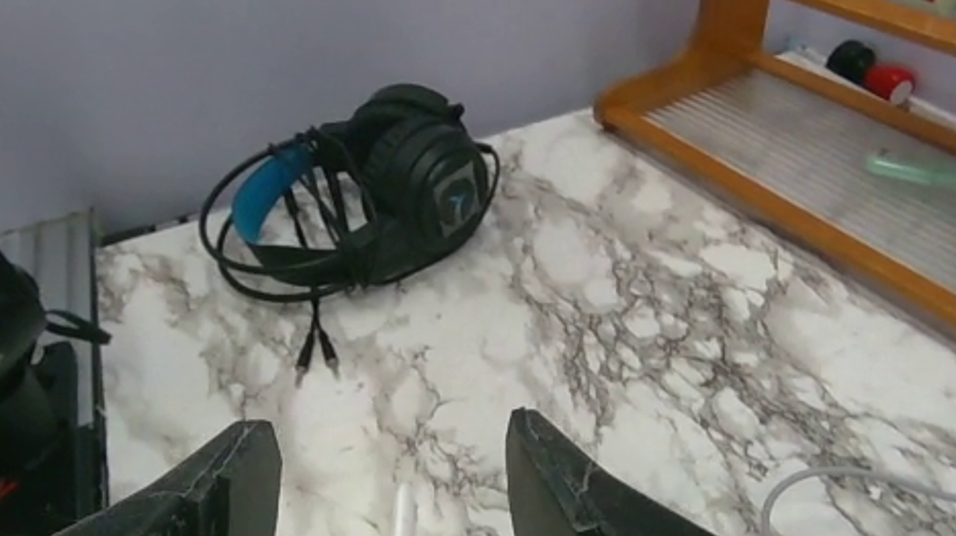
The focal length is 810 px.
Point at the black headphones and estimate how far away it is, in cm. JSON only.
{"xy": [424, 181], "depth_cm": 56.4}
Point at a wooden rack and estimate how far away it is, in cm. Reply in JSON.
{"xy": [780, 136], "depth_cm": 67.1}
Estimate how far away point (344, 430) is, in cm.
50.4
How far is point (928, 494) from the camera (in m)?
0.418
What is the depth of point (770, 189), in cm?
62.0
